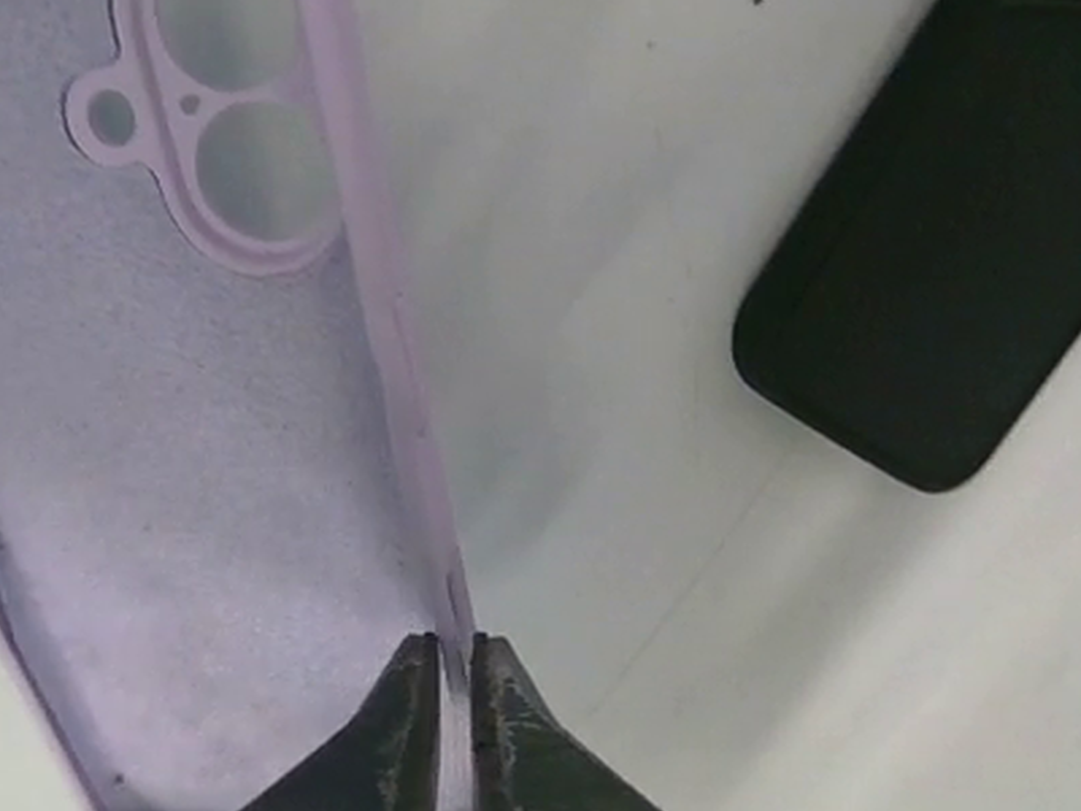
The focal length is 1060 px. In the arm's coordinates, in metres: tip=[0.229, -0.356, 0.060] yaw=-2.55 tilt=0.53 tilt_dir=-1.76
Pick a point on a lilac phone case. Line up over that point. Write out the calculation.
Lilac phone case: pixel (171, 441)
Where the gripper would land: (359, 521)
Error right in the image ~ -0.029 m
Error up in the image ~ 0.020 m
Image right, in the arm's axes = (cos(yaw), sin(yaw)) = (cos(-2.55), sin(-2.55)) = (-0.830, -0.558)
Image up, in the arm's axes = (-sin(yaw), cos(yaw)) = (0.558, -0.830)
Move = error right * image right + error up * image up = -0.029 * (-0.830, -0.558) + 0.020 * (0.558, -0.830) = (0.035, 0.000) m
New position = tip + move = (0.229, -0.356) + (0.035, 0.000) = (0.264, -0.356) m
Length of the move = sqrt(0.035**2 + 0.000**2) = 0.035 m
Lined up to begin with (within 0.02 m)? 0.035 >= 0.02, so no
